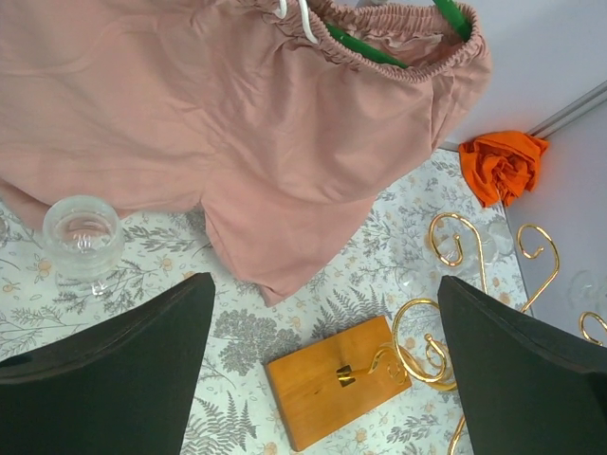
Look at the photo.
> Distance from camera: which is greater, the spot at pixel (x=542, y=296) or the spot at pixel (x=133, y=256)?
The spot at pixel (x=542, y=296).
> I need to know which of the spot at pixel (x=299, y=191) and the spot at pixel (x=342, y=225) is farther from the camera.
The spot at pixel (x=342, y=225).
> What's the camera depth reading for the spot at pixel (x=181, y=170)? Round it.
0.52m.
